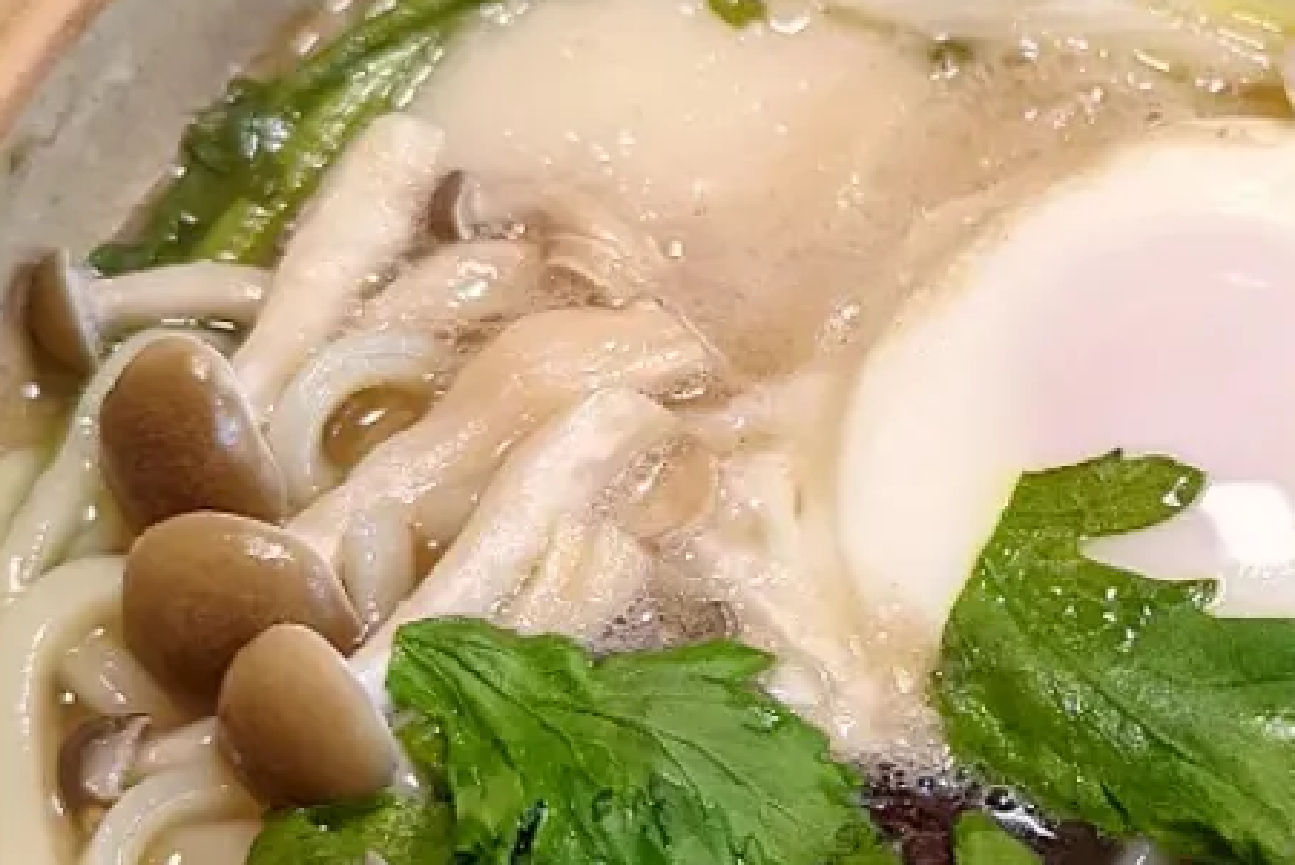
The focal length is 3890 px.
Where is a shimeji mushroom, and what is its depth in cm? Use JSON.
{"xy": [486, 435], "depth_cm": 27.0}
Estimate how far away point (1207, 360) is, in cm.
27.8
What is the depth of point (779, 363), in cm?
28.0
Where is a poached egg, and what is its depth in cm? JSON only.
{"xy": [1293, 395], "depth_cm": 27.6}
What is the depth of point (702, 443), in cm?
27.3
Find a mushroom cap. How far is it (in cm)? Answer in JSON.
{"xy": [222, 596], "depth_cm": 25.0}
